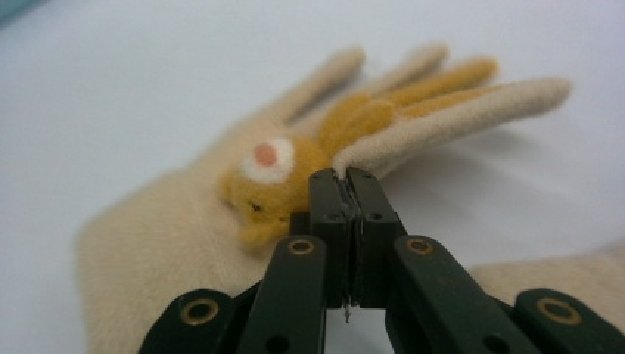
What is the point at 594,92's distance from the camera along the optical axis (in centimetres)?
15.6

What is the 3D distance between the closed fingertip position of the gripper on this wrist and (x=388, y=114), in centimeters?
4.3

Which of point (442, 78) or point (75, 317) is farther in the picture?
point (442, 78)

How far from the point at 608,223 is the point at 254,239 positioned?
13.7 centimetres

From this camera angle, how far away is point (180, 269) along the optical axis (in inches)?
4.78

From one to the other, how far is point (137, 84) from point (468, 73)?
0.191 meters

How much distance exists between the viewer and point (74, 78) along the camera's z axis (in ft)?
0.682

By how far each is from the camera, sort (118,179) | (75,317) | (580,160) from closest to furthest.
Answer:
1. (75,317)
2. (580,160)
3. (118,179)

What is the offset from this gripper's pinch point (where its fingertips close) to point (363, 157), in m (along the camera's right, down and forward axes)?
(0.010, -0.014, 0.006)

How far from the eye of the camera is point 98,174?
16.7cm

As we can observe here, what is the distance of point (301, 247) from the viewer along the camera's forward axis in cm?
7.3

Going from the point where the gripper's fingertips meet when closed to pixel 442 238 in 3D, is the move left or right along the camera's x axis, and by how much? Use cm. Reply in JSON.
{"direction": "right", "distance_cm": 4.4}

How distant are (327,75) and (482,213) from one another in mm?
107

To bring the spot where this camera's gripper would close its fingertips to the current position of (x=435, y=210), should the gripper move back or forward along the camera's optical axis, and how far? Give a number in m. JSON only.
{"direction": "forward", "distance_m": 0.024}

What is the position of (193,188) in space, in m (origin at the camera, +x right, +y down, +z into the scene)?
(-0.058, 0.006, 0.156)

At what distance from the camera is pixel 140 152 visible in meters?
0.171

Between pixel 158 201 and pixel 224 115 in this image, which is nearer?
pixel 158 201

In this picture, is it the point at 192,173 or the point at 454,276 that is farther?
the point at 192,173

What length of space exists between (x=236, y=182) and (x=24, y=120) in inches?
6.45

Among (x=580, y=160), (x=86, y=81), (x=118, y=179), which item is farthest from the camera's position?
(x=86, y=81)

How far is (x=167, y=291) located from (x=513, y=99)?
13.5 cm

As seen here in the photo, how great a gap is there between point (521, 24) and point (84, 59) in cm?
28.0

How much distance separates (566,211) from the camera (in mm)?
129

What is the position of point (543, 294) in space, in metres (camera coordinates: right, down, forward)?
(0.044, 0.022, 0.060)

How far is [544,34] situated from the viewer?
0.589 feet

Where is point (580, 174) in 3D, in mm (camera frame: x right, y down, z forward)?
(115, -1, 136)

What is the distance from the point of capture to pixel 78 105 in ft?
0.640
